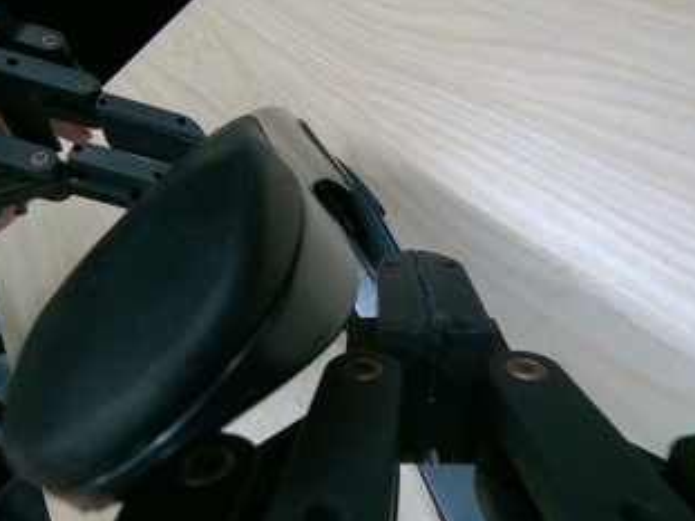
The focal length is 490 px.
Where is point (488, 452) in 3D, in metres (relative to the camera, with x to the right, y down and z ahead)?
(0.022, 0.030, 0.074)

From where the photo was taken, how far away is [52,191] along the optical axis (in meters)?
0.171

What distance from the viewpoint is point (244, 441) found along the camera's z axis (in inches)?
2.43

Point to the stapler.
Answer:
[168, 305]

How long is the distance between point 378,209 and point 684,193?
0.138 meters

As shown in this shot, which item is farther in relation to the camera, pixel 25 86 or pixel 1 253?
pixel 1 253

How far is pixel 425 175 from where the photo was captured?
255 millimetres

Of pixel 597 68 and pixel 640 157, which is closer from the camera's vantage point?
pixel 640 157

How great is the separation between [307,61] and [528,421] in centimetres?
32.7

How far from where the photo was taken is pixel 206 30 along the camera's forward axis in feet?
1.375

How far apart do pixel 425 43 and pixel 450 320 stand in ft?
0.862

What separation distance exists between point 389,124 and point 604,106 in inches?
4.45

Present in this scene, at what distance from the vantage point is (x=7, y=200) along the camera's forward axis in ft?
0.540

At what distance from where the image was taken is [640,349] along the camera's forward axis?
17.7cm

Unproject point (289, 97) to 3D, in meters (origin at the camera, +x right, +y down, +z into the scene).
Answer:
(-0.039, -0.111, 0.331)

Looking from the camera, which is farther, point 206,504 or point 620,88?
point 620,88

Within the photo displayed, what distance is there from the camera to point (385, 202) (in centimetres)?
25.8

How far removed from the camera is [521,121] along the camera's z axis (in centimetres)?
24.3
